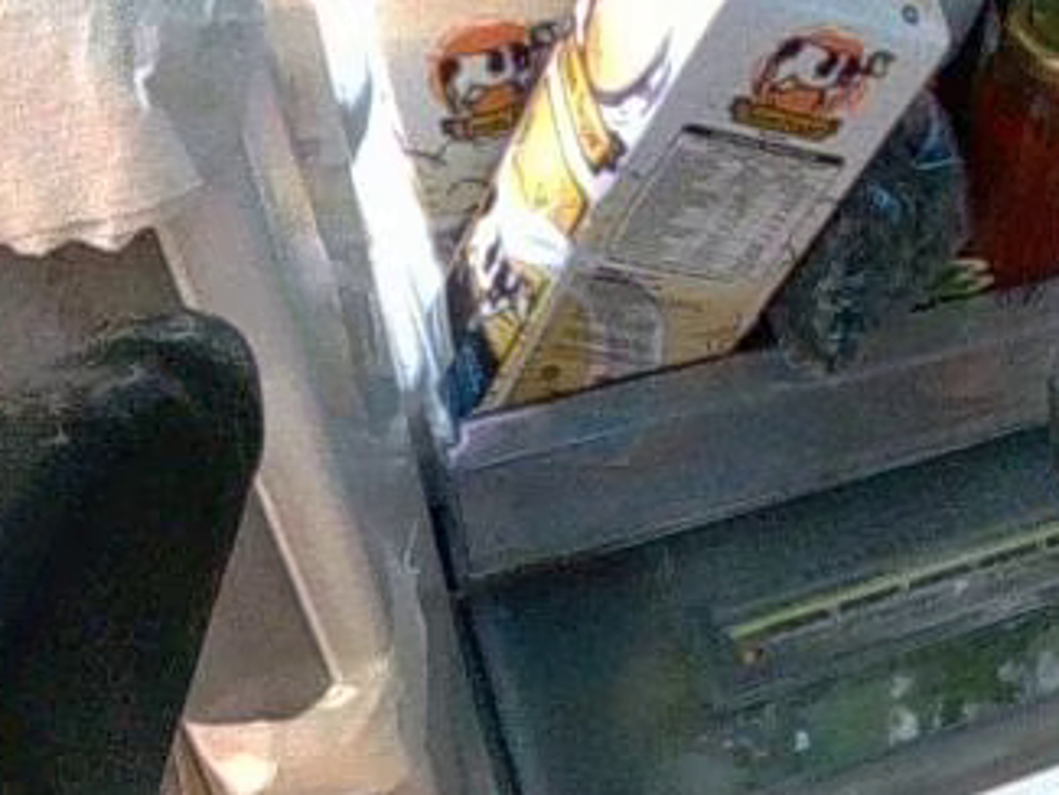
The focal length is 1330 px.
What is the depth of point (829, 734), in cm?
46.3
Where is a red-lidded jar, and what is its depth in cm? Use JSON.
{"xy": [1050, 76], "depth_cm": 37.9}
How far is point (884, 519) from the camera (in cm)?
49.9
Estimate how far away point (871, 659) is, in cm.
47.9
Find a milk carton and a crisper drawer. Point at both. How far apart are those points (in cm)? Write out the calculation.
Milk carton: at (760, 27), depth ~ 31.9 cm
Crisper drawer: at (848, 783), depth ~ 45.1 cm
Gap across the image ~ 23.5 cm
Depth gap = 45.1 - 31.9 = 13.2 cm
Distance = sqrt(gap across the image**2 + depth gap**2) = sqrt(23.5**2 + 13.2**2) = 27.0 cm
